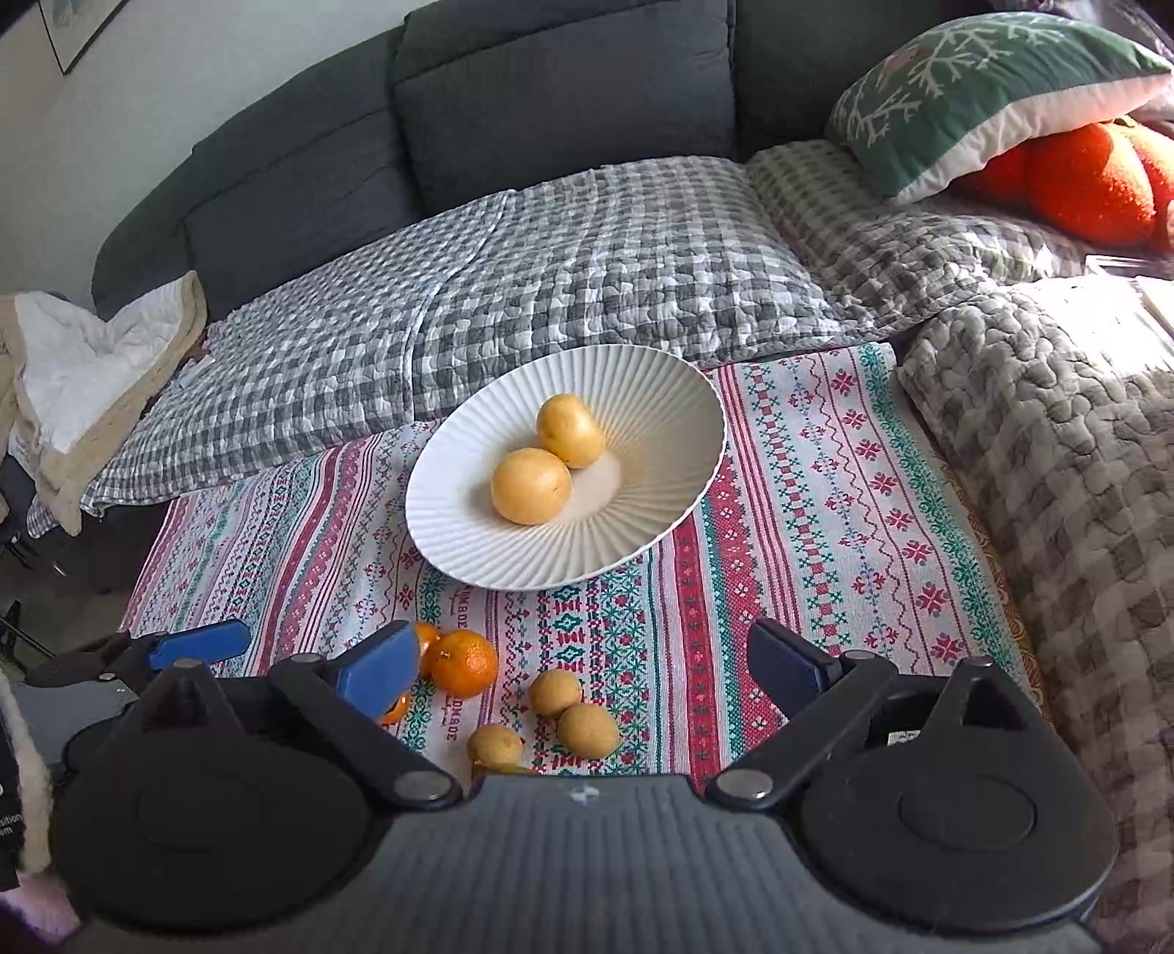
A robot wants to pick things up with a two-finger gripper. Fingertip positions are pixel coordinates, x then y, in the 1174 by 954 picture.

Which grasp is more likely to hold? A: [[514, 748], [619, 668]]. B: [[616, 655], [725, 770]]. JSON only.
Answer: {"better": "A", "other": "misses"}

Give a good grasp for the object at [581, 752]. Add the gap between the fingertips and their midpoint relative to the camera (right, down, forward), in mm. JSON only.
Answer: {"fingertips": [[538, 749], [610, 685]], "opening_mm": 48, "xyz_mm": [-4, 106, 251]}

